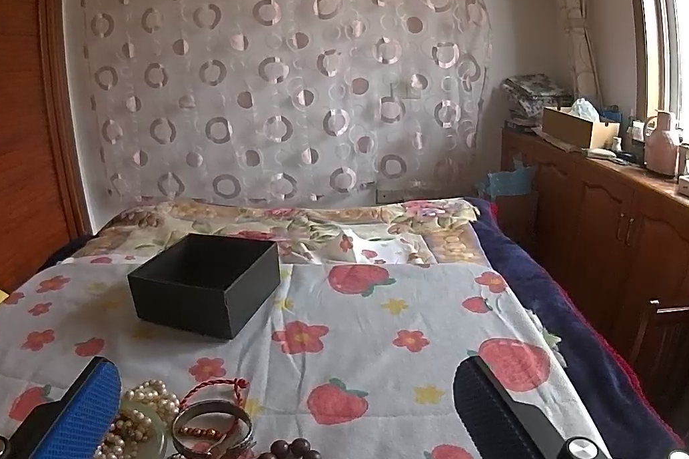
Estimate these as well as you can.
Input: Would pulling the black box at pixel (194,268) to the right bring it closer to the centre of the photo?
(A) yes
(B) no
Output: A
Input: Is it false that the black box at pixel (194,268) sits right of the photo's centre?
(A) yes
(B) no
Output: A
